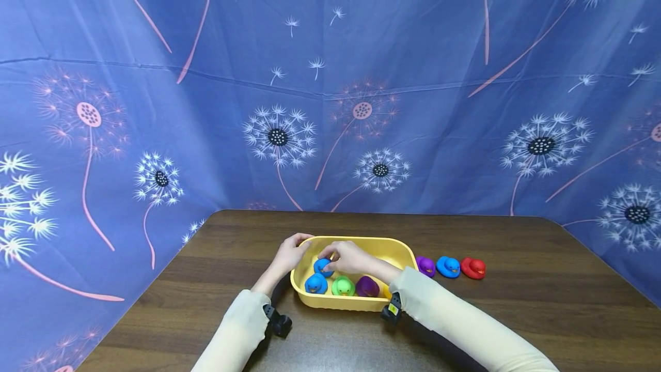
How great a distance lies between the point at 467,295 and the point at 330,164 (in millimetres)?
436

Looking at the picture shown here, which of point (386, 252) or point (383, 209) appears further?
point (383, 209)

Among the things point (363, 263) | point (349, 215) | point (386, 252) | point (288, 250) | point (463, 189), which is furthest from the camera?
point (349, 215)

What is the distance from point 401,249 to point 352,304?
16.6 centimetres

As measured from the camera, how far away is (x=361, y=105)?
52.1 centimetres

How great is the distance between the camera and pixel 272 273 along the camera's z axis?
17.43 inches

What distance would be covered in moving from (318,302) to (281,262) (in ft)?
0.350

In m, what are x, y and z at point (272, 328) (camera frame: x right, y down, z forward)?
(-0.090, 0.275, 0.418)

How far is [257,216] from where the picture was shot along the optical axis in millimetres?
754

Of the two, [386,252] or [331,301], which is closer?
[331,301]

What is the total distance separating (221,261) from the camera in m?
0.582

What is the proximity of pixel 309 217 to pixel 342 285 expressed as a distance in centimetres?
31.0

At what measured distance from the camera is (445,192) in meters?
0.663

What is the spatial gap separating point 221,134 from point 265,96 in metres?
0.165

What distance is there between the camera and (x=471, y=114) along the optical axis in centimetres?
52.5

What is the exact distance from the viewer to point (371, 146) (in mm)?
587

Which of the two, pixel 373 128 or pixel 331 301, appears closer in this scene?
pixel 331 301

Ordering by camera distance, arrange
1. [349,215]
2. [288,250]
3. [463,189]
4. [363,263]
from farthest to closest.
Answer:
[349,215]
[463,189]
[288,250]
[363,263]

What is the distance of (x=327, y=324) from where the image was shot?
1.433 ft

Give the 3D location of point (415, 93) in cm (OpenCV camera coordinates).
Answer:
(19.1, -21.7, 50.3)

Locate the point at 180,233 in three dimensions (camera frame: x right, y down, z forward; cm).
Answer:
(-37.7, 13.8, 62.8)

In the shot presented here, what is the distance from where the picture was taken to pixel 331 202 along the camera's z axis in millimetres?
723

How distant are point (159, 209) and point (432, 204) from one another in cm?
70.9
